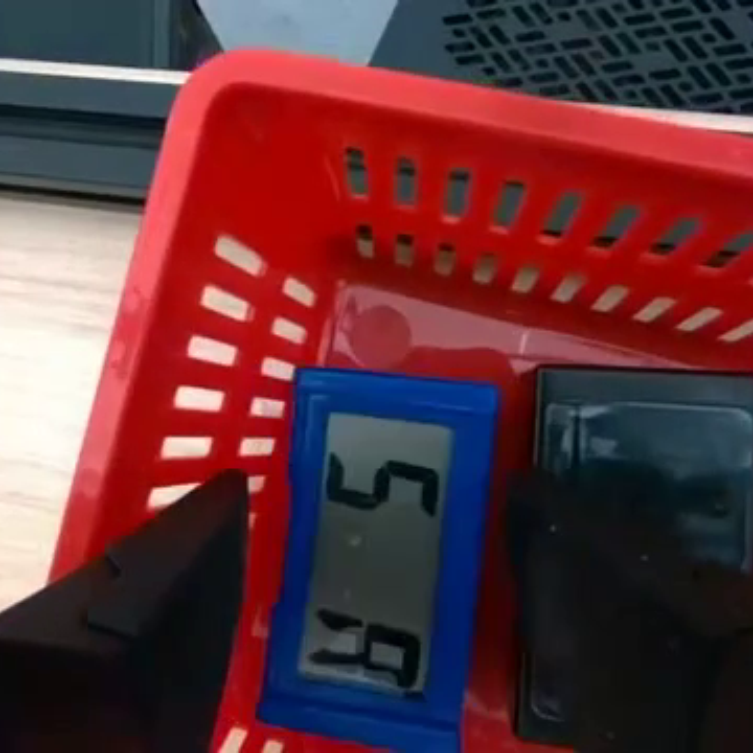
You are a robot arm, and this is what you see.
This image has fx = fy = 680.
Horizontal and vertical move so the jaws point at the blue-framed rectangular display?
right by 0 millimeters, then down by 6 millimeters
Along the approach direction, how far must the gripper still advance to reach the red slotted plastic basket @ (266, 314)?
17 millimeters
What up/down adjustment of the end effector, in its own frame, centers it on the red slotted plastic basket?
up by 25 millimeters
Left or right: where is the red slotted plastic basket relative to the jaws?
left
